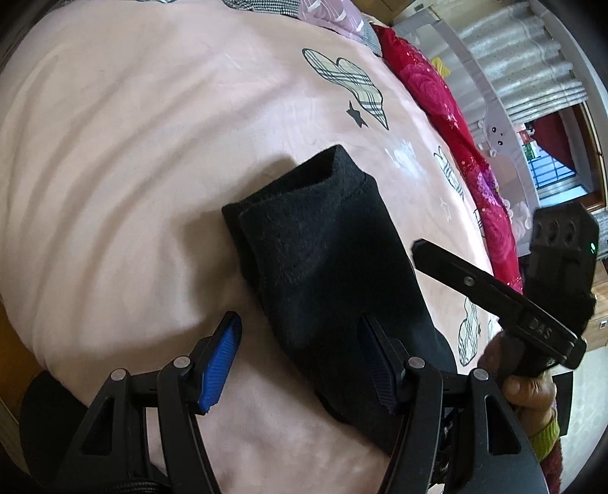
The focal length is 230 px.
Query: i need the depth for the pink bed cover at (125, 159)
Tell me briefly.
Result: 4.1 inches, roughly.
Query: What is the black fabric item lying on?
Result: A pale pink bed cover
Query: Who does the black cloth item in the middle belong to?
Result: I can't tell from the photo who owns the black cloth item.
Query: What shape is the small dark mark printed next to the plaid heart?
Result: Star
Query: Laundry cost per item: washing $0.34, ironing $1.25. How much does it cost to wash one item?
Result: Washing one item costs $0.34.
